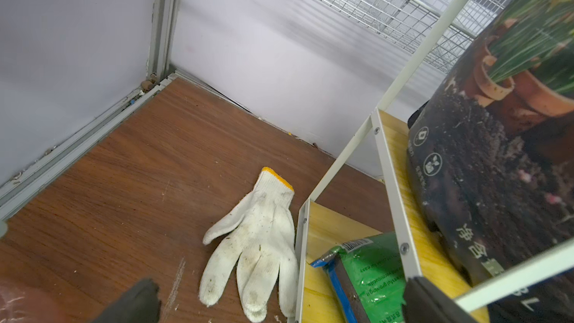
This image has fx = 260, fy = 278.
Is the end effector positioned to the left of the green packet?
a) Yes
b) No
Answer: a) Yes
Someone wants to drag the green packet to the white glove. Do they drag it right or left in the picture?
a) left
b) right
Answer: a) left
